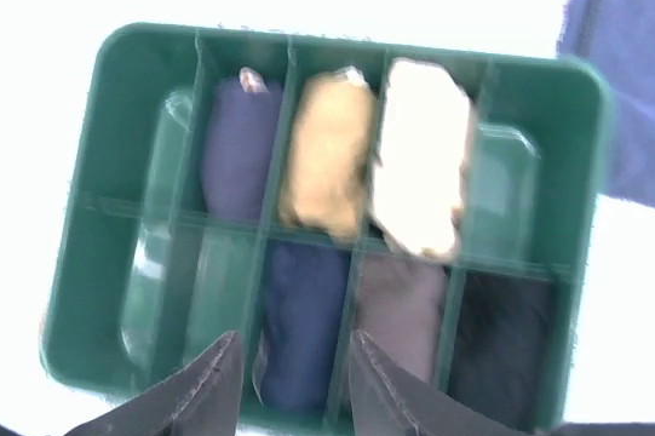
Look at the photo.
Query: Can you estimate how wide the navy fabric at <305, 287> actually is?
(a) 7.1 centimeters
(b) 5.0 centimeters
Result: (b)
Query: How far does the navy cloth at <243, 118> lie from the point of view of this shot?
(a) 19.2 centimeters
(b) 46.4 centimeters
(c) 12.4 centimeters
(d) 29.9 centimeters
Result: (d)
Query: The navy cloth at <243, 118> less wide than 7.9 centimeters?
(a) Yes
(b) No
Result: (a)
Query: For this image, determine the depth of the navy fabric at <305, 287>.
(a) 30.8 centimeters
(b) 16.2 centimeters
Result: (a)
Query: Determine the length of the navy cloth at <243, 118>.
(a) 1.9 centimeters
(b) 8.0 centimeters
(c) 3.9 centimeters
Result: (b)
Query: Could you work out the distance between the navy fabric at <305, 287> and the navy cloth at <243, 118>?
(a) 22.6 centimeters
(b) 11.4 centimeters
Result: (b)
Query: How long is the navy fabric at <305, 287>, measured along its longest visible side?
(a) 10.7 centimeters
(b) 6.2 centimeters
(c) 18.5 centimeters
(d) 3.6 centimeters
Result: (a)
